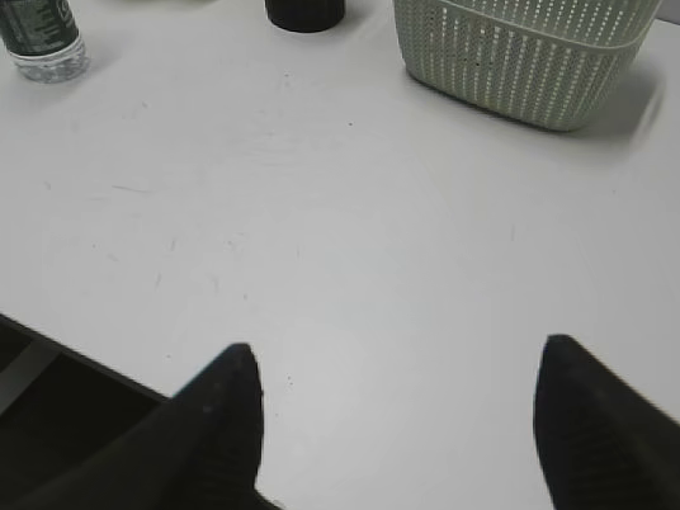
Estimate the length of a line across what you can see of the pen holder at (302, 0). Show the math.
Real size ~ 7.6 cm
Edges: (265, 5), (345, 5)
Size in the image = 345 - 265 = 80 px
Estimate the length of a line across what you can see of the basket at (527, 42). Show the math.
Real size ~ 19.3 cm
Edges: (401, 54), (637, 54)
Size in the image = 637 - 401 = 236 px
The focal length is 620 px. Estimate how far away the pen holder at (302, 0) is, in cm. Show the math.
Depth = focal length * real size / size in the image = 620 * 7.6 / 80 = 58.9 cm
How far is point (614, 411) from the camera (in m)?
0.090
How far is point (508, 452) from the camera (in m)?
0.346
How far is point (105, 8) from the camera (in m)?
0.607
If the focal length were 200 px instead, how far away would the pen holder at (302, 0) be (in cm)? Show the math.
Depth = focal length * real size / size in the image = 200 * 7.6 / 80 = 19.0 cm
